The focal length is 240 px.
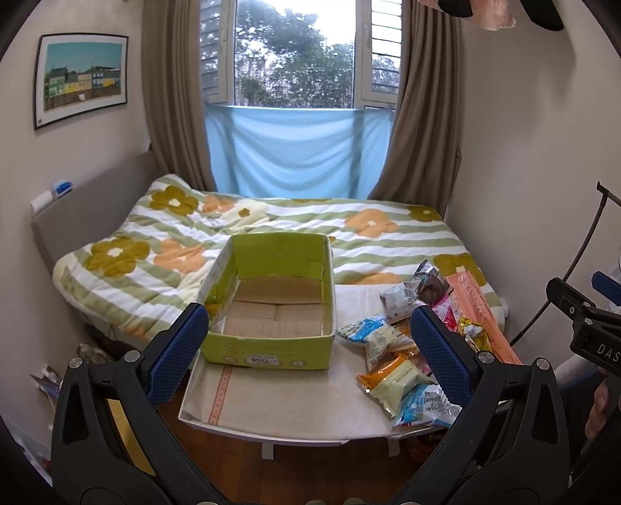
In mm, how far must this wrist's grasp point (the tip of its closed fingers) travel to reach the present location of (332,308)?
300

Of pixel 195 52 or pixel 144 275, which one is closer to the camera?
pixel 144 275

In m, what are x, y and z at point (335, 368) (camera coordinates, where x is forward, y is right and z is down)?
(0.407, 0.045, 0.248)

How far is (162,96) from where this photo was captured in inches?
43.70

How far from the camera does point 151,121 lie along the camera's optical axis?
116.5cm

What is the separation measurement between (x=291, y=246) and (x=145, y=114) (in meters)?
1.468

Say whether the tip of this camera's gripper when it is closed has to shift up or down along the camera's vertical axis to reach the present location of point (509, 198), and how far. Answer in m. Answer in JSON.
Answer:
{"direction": "up", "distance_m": 0.226}

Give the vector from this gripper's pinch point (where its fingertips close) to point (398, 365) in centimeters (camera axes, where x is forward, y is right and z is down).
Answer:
(22.4, 15.1, 18.6)

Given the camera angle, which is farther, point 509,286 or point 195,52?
point 195,52

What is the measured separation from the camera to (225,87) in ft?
4.377

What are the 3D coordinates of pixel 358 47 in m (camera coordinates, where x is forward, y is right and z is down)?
(1.191, 0.315, -1.265)

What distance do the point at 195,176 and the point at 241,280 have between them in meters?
1.103

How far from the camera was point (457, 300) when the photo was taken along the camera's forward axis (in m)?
0.558

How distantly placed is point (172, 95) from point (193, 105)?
179 millimetres

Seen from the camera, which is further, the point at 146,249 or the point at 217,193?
the point at 217,193

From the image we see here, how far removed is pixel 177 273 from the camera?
2.869 feet

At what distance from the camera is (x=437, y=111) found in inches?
47.63

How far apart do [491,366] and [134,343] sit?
100.4 centimetres

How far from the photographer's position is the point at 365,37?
1137mm

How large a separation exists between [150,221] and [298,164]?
3.260 feet

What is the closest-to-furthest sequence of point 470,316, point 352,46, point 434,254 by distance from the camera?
point 470,316, point 434,254, point 352,46

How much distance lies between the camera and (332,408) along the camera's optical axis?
335 mm

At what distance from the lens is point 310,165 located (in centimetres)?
155.2

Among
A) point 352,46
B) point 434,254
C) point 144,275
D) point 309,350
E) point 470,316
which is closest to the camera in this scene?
point 309,350

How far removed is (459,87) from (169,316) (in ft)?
6.160

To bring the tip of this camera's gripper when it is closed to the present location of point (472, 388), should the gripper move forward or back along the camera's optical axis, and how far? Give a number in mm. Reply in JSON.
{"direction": "back", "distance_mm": 72}

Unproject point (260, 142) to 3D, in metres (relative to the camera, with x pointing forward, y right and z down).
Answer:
(1.473, -0.338, -0.636)
